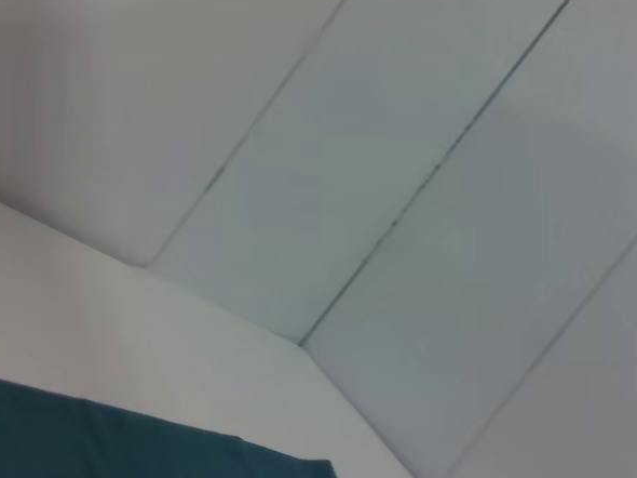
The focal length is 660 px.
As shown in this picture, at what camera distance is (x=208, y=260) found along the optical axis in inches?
42.84

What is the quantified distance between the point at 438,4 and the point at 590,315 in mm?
556

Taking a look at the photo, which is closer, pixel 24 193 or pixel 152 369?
pixel 152 369

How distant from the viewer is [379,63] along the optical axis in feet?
3.61

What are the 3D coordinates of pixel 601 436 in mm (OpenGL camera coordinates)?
(387, -270, -909)

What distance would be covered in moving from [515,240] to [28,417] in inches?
33.37

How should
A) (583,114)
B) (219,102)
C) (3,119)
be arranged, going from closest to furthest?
(3,119)
(219,102)
(583,114)

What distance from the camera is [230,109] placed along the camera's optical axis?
3.250 ft

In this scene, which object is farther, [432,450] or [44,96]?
[432,450]

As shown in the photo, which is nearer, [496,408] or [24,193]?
[24,193]

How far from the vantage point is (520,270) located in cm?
108.9

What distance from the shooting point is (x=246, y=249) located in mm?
1121

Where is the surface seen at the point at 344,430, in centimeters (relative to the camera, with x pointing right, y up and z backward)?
(4.1, -29.5, -101.2)

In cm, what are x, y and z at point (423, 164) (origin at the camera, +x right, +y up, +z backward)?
(20.0, 14.1, -125.8)

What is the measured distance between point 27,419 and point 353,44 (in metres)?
0.77

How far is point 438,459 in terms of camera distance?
103.8 centimetres

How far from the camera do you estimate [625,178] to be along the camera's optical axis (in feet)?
3.46

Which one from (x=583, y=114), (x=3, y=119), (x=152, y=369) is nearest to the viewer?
(x=152, y=369)

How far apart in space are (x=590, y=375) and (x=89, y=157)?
2.525 feet

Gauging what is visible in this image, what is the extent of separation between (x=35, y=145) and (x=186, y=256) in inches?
11.59

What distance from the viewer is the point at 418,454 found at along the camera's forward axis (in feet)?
3.48

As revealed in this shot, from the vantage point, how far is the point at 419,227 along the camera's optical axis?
1.25m

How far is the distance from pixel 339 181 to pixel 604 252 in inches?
17.41
